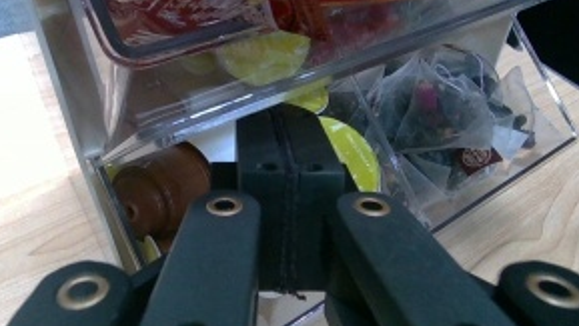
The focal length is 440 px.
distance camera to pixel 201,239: 2.7 inches
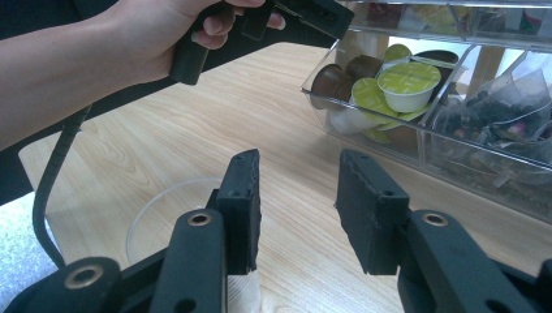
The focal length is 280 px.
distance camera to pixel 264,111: 17.4 inches
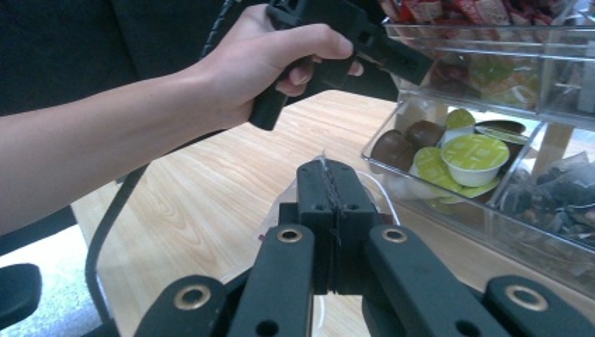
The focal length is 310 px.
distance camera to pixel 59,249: 47.3 inches
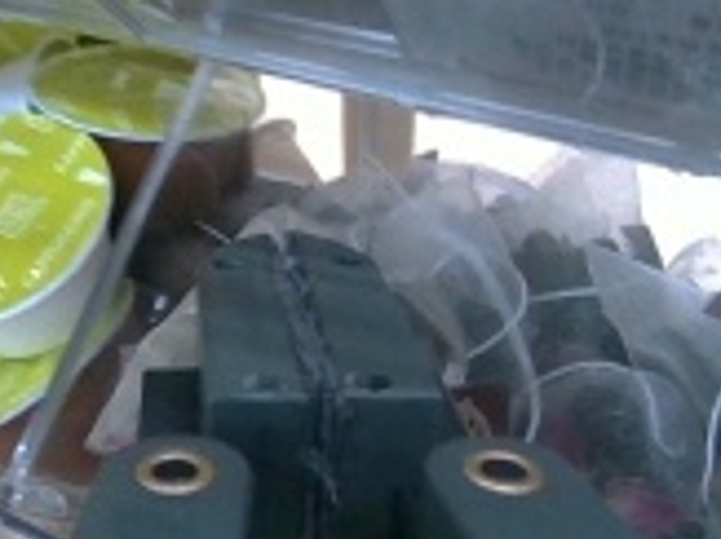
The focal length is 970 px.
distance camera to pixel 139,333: 7.4 inches
